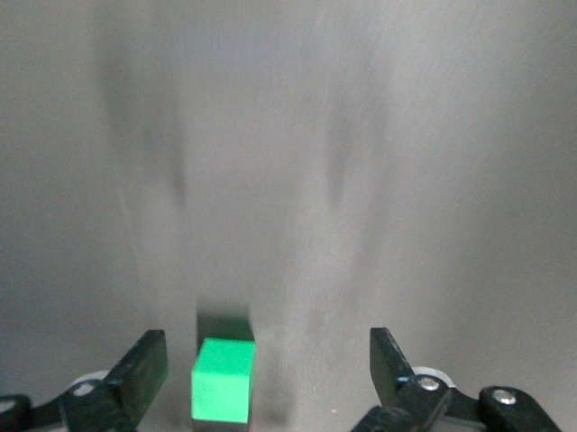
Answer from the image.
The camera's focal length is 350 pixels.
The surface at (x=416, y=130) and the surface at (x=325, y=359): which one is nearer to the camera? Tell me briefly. The surface at (x=416, y=130) is the nearer one.
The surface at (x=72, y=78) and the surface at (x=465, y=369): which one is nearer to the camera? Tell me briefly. The surface at (x=72, y=78) is the nearer one.
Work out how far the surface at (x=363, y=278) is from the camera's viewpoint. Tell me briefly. Somewhere near 22.8cm.
